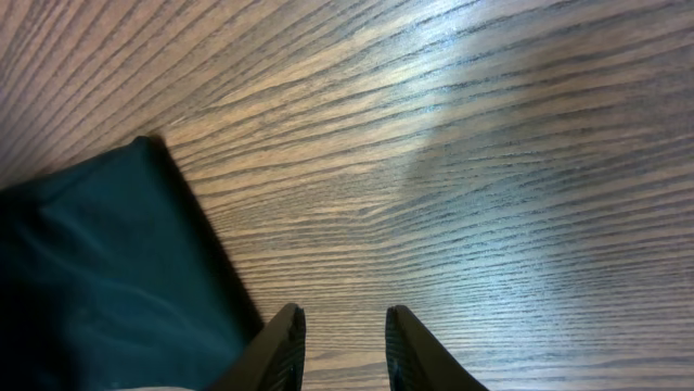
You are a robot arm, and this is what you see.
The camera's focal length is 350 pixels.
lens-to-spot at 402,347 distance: 0.077 m
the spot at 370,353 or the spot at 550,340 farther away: the spot at 370,353
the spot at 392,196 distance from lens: 0.162 m
